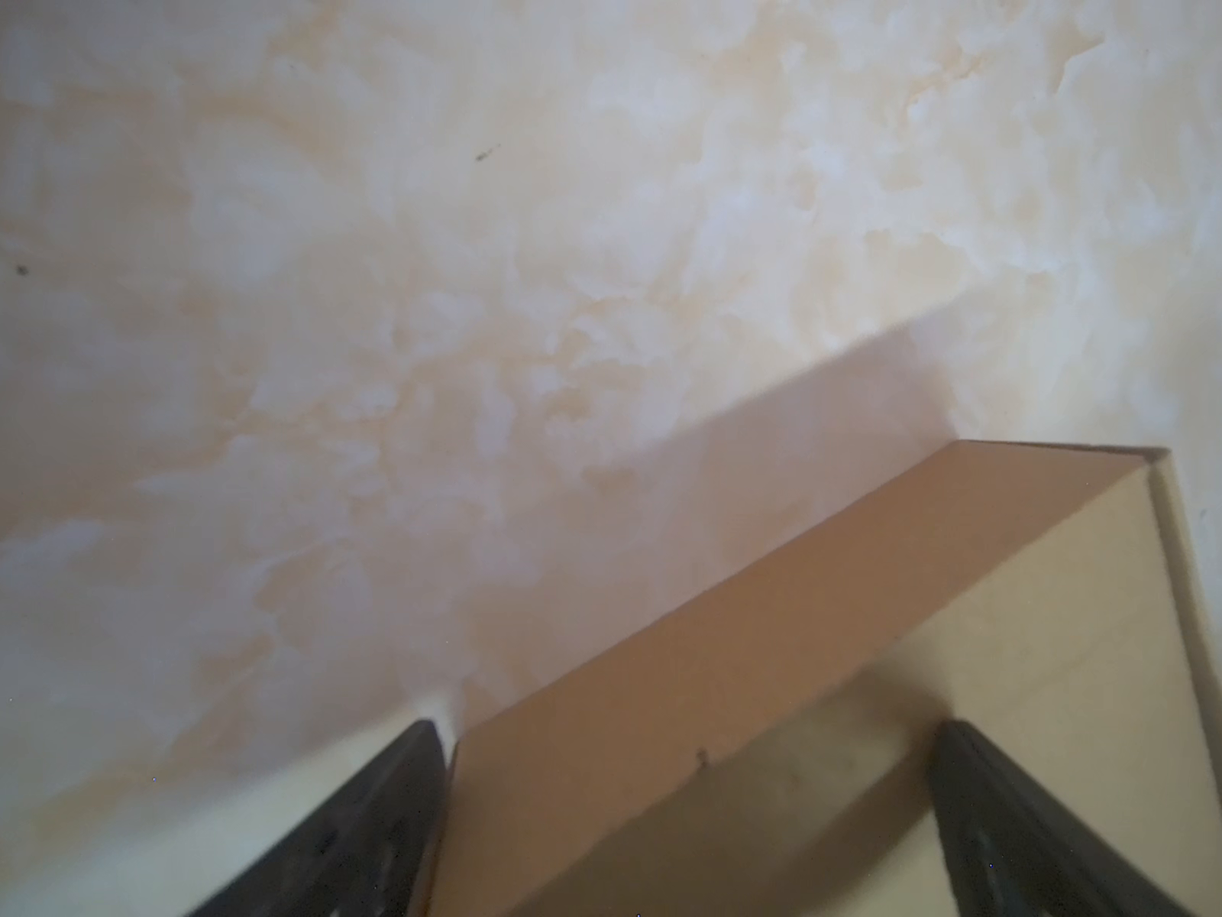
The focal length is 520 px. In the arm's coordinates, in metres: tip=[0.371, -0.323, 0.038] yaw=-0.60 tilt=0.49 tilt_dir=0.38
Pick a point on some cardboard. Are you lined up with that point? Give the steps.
Cardboard: at (705, 778)
Going straight down, the gripper lands at: (679, 754)
Error right in the image ≈ 0.000 m
Error up in the image ≈ 0.006 m (as if seen from straight overhead; perspective puts the point's pixel below the landing spot)
Image right, in the arm's axes = (cos(yaw), sin(yaw)) = (cos(-0.60), sin(-0.60)) = (0.825, -0.565)
Image up, in the arm's axes = (-sin(yaw), cos(yaw)) = (0.565, 0.825)
Move = error right * image right + error up * image up = 0.000 * (0.825, -0.565) + 0.006 * (0.565, 0.825) = (0.003, 0.005) m
New position = tip + move = (0.371, -0.323) + (0.003, 0.005) = (0.374, -0.318) m
Length of the move = sqrt(0.003^2 + 0.005^2) = 0.006 m
Lined up (within 0.02 m)? 0.006 < 0.02, so yes
